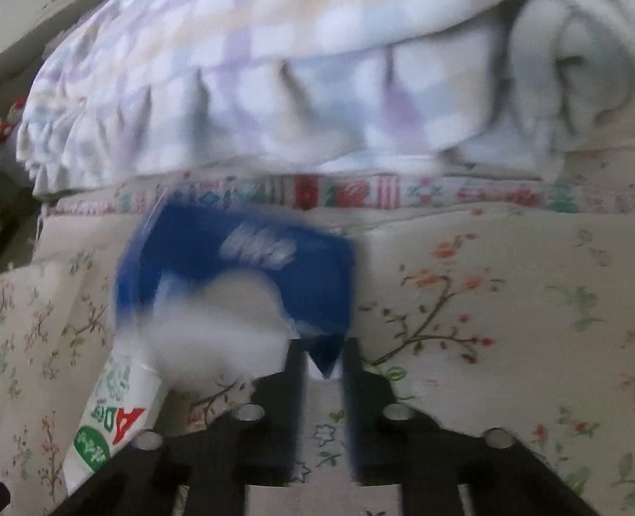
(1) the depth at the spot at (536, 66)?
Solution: About 78 millimeters
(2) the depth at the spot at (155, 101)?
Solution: About 158 millimeters
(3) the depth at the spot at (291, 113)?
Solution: About 135 millimeters
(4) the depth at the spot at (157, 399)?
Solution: About 118 millimeters
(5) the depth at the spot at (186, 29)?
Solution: About 136 millimeters
